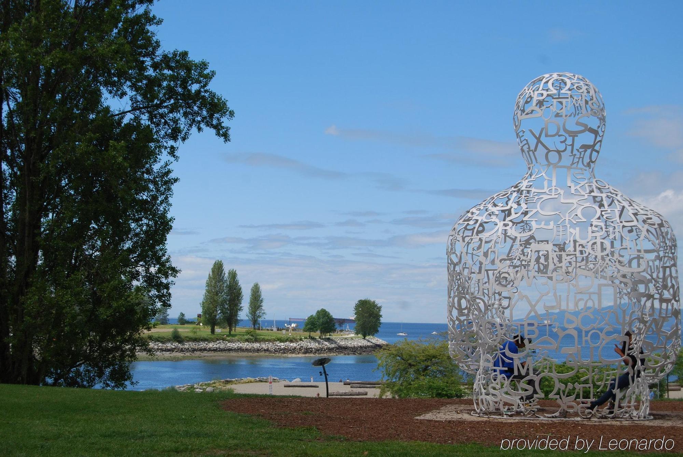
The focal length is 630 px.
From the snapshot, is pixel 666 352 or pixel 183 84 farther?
pixel 183 84

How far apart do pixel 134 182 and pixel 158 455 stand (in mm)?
10740

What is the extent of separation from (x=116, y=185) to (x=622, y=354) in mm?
12369

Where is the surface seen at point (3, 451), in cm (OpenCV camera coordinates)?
(-391, 258, 730)

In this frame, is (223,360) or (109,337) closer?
(109,337)

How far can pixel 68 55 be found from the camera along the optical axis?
1568cm

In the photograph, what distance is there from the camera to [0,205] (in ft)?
57.5

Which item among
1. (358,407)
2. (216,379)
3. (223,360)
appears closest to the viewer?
(358,407)

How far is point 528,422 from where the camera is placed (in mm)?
10039

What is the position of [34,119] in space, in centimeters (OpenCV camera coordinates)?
(-806, -287, 1655)

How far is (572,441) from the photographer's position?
830 cm

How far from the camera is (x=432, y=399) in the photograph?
14.1 m

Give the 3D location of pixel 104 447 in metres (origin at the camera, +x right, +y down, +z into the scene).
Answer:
(-2.88, 2.67, 7.67)

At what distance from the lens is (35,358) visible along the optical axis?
17.2m

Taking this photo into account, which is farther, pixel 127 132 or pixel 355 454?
pixel 127 132

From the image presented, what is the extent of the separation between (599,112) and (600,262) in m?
2.68

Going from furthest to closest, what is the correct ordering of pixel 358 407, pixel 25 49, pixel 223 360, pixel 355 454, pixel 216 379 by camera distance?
pixel 223 360 → pixel 216 379 → pixel 25 49 → pixel 358 407 → pixel 355 454

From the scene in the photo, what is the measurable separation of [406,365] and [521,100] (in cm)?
878

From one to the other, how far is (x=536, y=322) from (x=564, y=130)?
3.30 meters

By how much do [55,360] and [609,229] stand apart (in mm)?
14060

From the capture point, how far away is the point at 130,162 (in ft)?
54.4

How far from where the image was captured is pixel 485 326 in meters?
10.6

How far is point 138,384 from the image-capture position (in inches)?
1526
